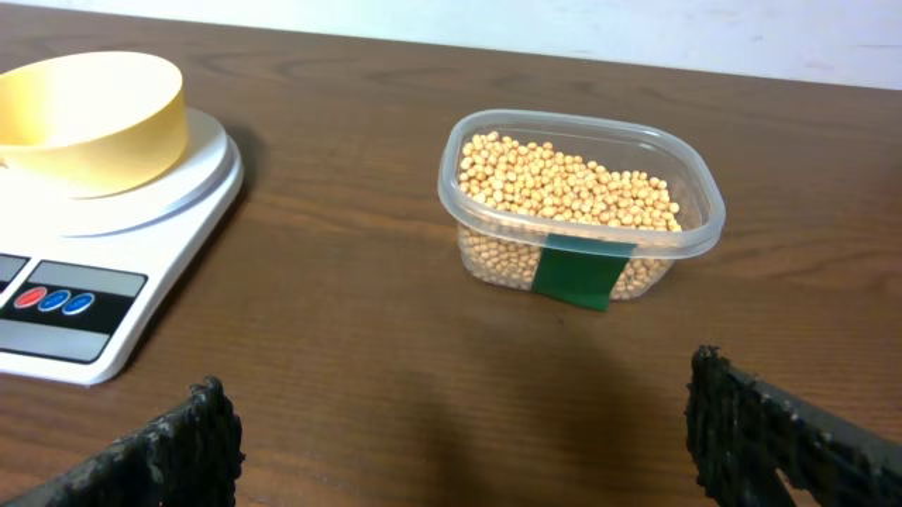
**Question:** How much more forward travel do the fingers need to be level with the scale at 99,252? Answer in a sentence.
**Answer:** Looking down the gripper's axis, the fingertips are behind the scale at 99,252 by 172 millimetres.

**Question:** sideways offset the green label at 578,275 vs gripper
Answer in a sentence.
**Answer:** Measured left/right from the fingertips, the green label at 578,275 sits 75 millimetres to the right.

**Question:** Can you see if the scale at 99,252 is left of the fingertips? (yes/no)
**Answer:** Yes

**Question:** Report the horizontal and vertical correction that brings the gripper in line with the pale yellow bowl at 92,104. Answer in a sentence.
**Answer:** For the TCP to aim directly at the pale yellow bowl at 92,104, the required in-plane correction is 256 millimetres to the left and 32 millimetres up.

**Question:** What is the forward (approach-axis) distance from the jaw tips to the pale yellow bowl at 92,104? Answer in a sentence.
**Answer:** Counting only the direction the gripper points, the pale yellow bowl at 92,104 is ahead of the jaw tips by 264 millimetres.

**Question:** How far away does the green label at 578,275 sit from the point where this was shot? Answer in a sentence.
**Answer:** In camera coordinates, the green label at 578,275 has a depth of 265 millimetres.

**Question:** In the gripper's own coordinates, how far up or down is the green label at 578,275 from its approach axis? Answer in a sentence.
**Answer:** The gripper's vertical error to the green label at 578,275, expressed in its own frame, is 52 millimetres down.

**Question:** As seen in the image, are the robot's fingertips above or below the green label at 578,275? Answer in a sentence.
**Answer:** In the image, the robot's fingertips are below the green label at 578,275.

